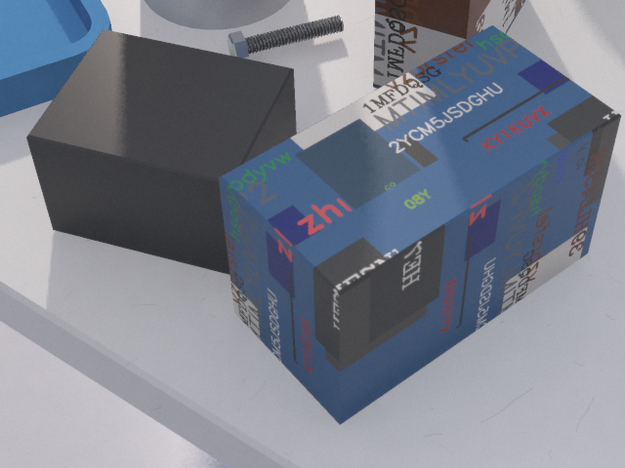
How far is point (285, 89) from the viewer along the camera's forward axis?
433 millimetres

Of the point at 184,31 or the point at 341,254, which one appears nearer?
the point at 341,254

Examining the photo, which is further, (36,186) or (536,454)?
(36,186)

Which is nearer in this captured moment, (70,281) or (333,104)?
(70,281)

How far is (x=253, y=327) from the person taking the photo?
416 mm

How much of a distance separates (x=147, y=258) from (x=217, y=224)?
0.04 m

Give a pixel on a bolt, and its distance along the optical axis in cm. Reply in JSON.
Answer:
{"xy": [282, 36], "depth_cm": 51.7}

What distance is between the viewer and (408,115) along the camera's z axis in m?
0.39

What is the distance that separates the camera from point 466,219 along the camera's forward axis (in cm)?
36.1

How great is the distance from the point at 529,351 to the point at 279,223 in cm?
11.2

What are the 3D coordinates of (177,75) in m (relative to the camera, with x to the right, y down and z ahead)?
(-0.051, -0.059, 0.435)

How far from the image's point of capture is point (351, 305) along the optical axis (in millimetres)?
348

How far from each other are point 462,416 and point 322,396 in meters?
0.05

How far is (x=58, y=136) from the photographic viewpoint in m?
0.41

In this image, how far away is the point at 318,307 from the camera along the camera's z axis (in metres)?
0.36

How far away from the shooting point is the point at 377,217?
35.7 cm

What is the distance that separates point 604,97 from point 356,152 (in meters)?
0.17

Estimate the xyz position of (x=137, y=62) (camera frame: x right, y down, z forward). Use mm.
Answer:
(-66, -65, 440)
